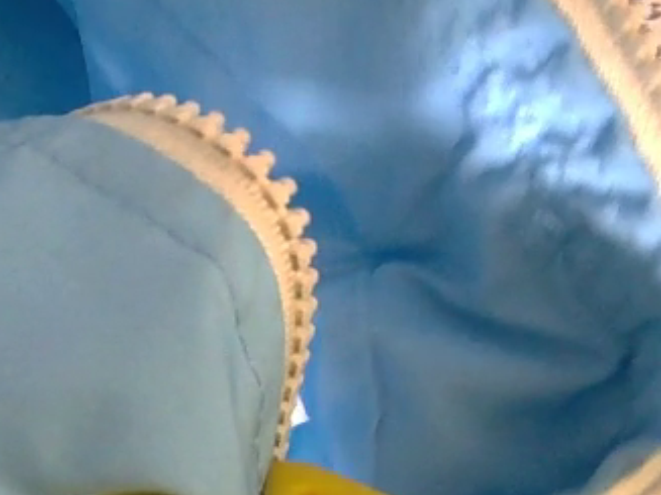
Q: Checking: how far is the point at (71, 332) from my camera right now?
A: 8.1 centimetres
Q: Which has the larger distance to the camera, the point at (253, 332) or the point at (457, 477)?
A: the point at (457, 477)
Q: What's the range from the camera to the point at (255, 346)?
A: 8.5 centimetres
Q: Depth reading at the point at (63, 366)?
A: 7.9 centimetres
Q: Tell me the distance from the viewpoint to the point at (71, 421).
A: 7.7 centimetres
